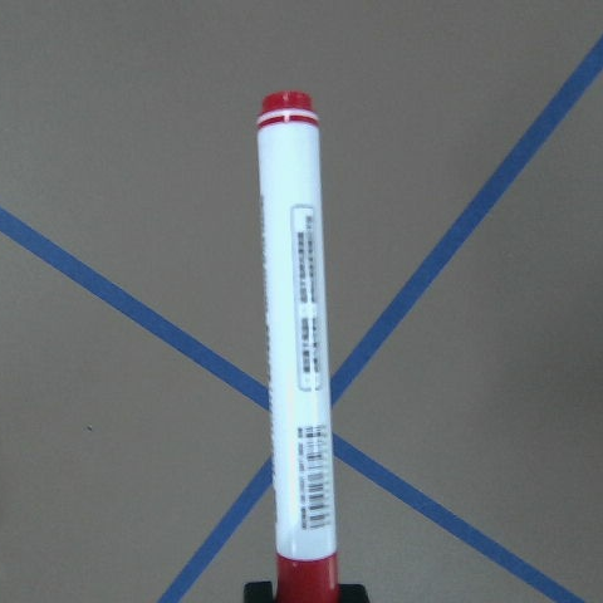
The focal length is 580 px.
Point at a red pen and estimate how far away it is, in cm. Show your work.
Pixel: (294, 327)
Endpoints: (268, 348), (327, 346)
Span in the image = sqrt((327 - 268)^2 + (348 - 346)^2) = 59 px
Physical span: about 1.4 cm
Depth = focal length * physical span / span in the image = 580 * 1.4 / 59 = 13.8 cm
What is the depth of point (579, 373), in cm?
30.2
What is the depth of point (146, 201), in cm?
28.0
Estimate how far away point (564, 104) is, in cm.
26.9
